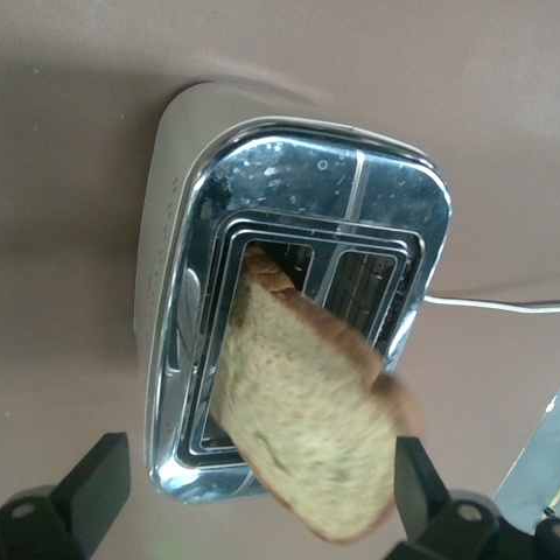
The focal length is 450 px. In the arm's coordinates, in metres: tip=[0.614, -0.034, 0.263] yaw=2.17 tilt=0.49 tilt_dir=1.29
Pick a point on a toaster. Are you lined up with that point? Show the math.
Toaster: at (282, 223)
Where the gripper would land: (219, 323)
Error right in the picture: about 0.034 m
Error up in the picture: about 0.053 m
Picture right, in the arm's axes = (cos(yaw), sin(yaw)) = (cos(2.17), sin(2.17)) = (-0.564, 0.826)
Picture up, in the arm's axes = (-sin(yaw), cos(yaw)) = (-0.826, -0.564)
Move = error right * picture right + error up * picture up = 0.034 * (-0.564, 0.826) + 0.053 * (-0.826, -0.564) = (-0.063, -0.002) m
Goal = tip + move = (0.614, -0.034) + (-0.063, -0.002) = (0.551, -0.036) m
Length of the move = sqrt((-0.063)^2 + (-0.002)^2) = 0.063 m
Lined up (within 0.02 m)? 0.063 >= 0.02, so no
